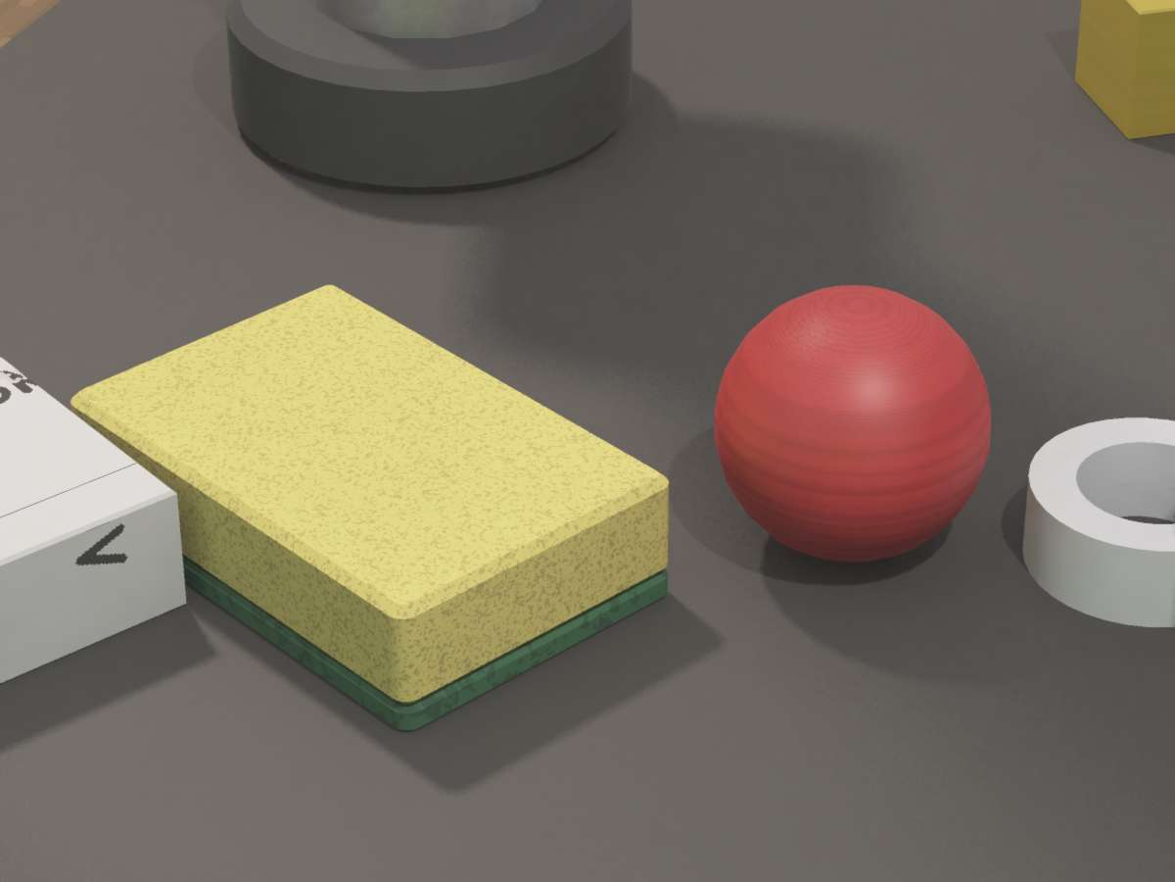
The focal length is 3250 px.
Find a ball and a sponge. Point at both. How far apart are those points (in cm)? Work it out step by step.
Ball: pixel (853, 423), depth: about 65.7 cm
Sponge: pixel (386, 503), depth: about 66.0 cm
Difference in the image plane: about 9.6 cm
Depth difference = 66.0 - 65.7 = 0.3 cm
Distance = sqrt(difference in the image plane^2 + depth difference^2) = sqrt(9.6^2 + 0.3^2) = 9.6 cm
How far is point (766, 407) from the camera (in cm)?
66.5
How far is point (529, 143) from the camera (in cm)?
83.4
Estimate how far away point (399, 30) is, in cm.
83.5
